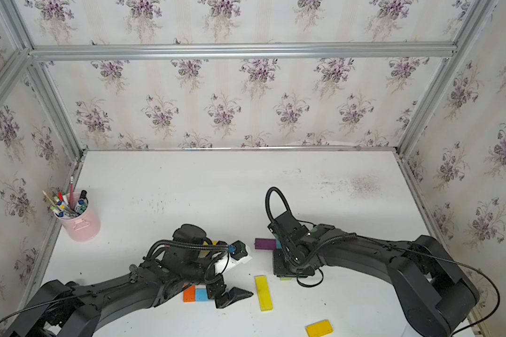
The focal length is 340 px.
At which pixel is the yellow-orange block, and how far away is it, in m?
(319, 329), 0.839 m
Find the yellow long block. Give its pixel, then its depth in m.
(265, 299), 0.884 m
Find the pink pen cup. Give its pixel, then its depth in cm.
(84, 227), 94.8 cm
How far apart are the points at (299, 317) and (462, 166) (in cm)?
64.4
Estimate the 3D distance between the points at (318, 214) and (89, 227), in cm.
68.6
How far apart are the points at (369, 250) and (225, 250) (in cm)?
34.3
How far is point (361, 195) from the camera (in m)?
1.117
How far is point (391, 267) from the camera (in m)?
0.494
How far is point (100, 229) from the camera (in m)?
1.035
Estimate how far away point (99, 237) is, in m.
1.013
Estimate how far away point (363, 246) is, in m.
0.578
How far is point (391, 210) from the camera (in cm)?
108.1
